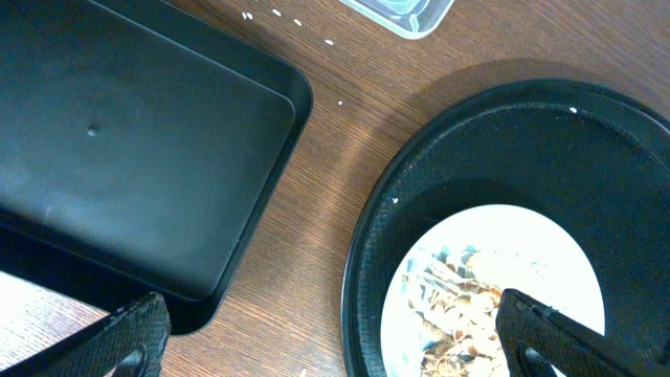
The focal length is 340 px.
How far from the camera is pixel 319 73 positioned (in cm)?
26.8

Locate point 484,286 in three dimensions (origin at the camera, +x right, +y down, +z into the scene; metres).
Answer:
(0.117, 0.077, 0.267)

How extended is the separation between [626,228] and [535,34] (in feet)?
0.63

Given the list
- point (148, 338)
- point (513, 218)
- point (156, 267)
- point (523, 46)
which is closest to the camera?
point (148, 338)

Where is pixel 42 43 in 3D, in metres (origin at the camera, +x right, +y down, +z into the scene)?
(-0.206, -0.102, 0.237)

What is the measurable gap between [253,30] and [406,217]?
188 mm

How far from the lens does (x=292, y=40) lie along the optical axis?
265 millimetres

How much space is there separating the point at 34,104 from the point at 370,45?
0.814 ft

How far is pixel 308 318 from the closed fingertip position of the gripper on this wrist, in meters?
0.18

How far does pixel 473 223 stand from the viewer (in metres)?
0.27

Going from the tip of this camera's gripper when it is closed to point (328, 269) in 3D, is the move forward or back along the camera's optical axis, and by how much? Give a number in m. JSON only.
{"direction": "forward", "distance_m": 0.168}

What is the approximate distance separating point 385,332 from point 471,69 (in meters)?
0.23

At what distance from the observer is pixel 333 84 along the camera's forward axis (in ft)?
0.88

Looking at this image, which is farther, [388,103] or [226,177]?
[388,103]

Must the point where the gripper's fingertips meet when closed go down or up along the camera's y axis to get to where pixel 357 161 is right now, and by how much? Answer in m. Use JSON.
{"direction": "up", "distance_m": 0.055}

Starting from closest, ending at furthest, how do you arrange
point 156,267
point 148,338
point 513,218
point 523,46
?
point 148,338, point 156,267, point 513,218, point 523,46

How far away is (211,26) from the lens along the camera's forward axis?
0.22 meters

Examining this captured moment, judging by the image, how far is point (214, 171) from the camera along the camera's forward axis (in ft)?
0.82

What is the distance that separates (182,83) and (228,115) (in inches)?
1.60

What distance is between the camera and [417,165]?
10.78 inches

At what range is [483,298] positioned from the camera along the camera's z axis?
10.29 inches

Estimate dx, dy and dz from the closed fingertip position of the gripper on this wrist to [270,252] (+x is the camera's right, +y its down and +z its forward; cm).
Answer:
(-4.8, 1.4, 16.2)

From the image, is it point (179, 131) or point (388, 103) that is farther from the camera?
point (388, 103)

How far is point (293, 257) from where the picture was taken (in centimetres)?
26.0

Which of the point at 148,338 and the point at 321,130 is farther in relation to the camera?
the point at 321,130

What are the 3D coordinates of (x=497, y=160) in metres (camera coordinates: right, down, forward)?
(0.136, -0.024, 0.286)

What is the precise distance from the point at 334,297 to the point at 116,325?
0.20m
